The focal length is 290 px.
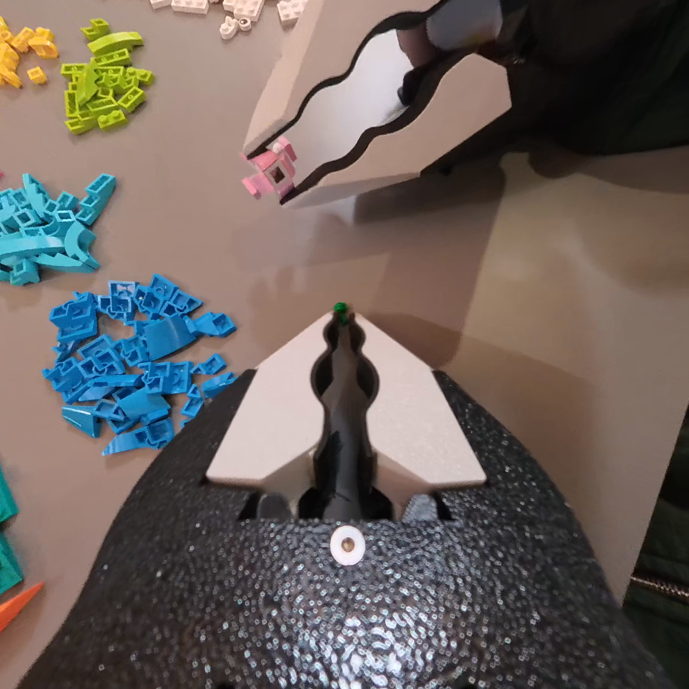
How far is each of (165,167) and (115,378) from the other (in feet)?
0.428

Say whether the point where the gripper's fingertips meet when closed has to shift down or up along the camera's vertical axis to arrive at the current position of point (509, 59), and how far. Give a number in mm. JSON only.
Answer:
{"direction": "up", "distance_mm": 92}

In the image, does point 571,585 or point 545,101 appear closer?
point 571,585

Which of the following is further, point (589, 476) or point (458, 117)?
point (589, 476)

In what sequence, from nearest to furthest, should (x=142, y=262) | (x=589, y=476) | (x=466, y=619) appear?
(x=466, y=619)
(x=589, y=476)
(x=142, y=262)

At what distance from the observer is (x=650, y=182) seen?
0.172 meters

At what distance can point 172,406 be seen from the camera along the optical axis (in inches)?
5.72

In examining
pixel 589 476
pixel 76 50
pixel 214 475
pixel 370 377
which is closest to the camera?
pixel 214 475

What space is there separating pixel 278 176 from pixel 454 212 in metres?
0.104

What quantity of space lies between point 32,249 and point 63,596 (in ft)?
0.552

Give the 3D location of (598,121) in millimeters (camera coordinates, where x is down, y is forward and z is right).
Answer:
(-133, 172, 151)

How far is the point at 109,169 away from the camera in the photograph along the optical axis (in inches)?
6.96

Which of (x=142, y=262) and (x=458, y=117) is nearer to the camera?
(x=458, y=117)

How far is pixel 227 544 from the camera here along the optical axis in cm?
5.0

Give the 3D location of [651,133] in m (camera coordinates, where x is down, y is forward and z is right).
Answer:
(-0.128, 0.175, 0.186)

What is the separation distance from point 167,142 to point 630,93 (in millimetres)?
268

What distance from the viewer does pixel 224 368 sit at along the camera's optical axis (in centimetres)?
15.0

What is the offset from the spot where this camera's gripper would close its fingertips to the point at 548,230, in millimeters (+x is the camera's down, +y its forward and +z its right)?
(-50, 14, 117)

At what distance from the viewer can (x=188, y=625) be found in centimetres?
4.1

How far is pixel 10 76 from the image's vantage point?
18.4cm

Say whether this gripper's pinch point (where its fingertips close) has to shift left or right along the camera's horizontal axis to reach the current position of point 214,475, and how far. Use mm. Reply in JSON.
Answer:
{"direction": "left", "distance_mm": 29}

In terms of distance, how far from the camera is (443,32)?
122 mm

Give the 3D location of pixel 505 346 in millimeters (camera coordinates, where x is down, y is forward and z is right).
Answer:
(1, 151, 84)

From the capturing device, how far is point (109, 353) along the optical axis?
0.484 feet

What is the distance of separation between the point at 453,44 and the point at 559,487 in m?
0.204

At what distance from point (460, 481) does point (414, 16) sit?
0.147m

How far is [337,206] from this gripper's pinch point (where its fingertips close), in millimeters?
69
